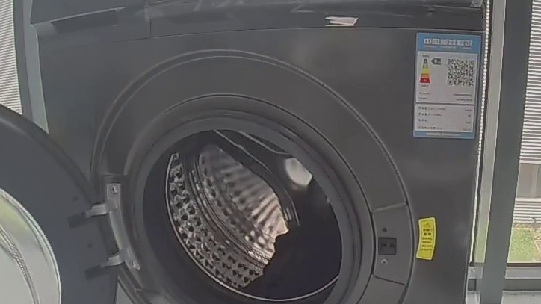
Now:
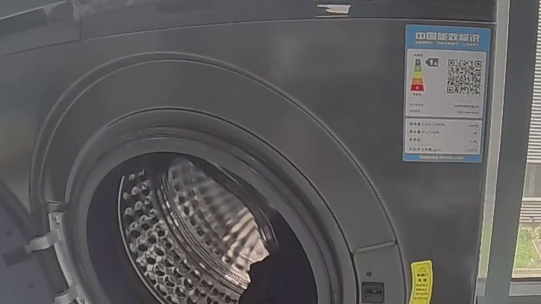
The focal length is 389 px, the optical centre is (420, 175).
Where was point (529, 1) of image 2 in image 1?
[523, 8]
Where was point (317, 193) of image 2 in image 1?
[345, 163]
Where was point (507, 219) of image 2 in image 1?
[503, 209]
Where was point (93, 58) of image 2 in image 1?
[160, 53]
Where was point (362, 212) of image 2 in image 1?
[380, 178]
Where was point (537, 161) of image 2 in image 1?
[538, 162]
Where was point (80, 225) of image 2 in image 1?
[137, 193]
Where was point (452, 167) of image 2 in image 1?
[451, 143]
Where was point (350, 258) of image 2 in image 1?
[369, 217]
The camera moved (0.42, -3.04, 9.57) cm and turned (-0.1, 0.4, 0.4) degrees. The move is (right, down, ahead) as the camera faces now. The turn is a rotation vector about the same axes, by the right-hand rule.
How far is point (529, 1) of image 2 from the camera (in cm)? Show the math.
Match in image 1: (523, 8)
Lens distortion: too large to triangulate
Depth ≈ 76.8 cm
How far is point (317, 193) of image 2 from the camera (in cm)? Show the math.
Match in image 1: (345, 163)
Lens distortion: small
Corrected for the turn = (345, 163) rotated by (0.1, -0.4, -0.4) degrees = (342, 163)
Parallax in y = 163 − 193 = -30 px
Pixels from centre = 163 − 175 = -12 px
Depth = (focal length × move down − pixels from centre × move ahead) ÷ parallax = (389 × (-3.04) − (-12) × 9.57) ÷ (-30) = (-1182.56 − (-114.84)) ÷ (-30) = -1067.72 ÷ (-30) = 35.6 cm
